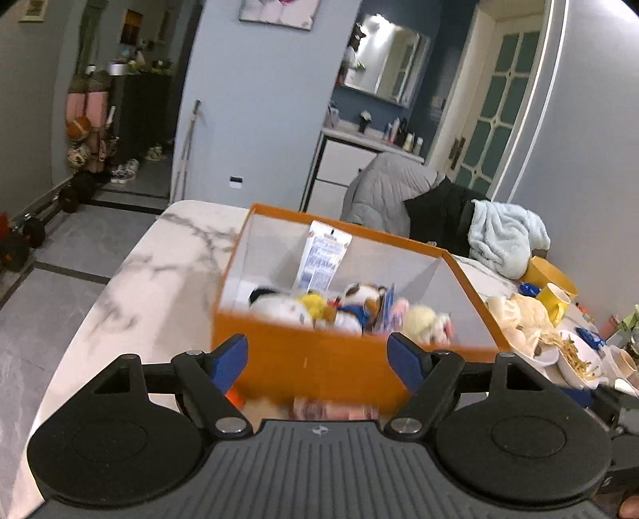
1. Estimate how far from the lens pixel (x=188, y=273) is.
0.37 m.
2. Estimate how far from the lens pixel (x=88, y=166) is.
1.75 m.
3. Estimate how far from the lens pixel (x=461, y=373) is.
0.09 m.
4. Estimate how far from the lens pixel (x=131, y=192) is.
1.91 m.
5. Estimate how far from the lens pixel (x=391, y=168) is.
0.96 m.
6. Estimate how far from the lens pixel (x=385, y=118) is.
2.06 m.
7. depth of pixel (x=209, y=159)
1.56 m.
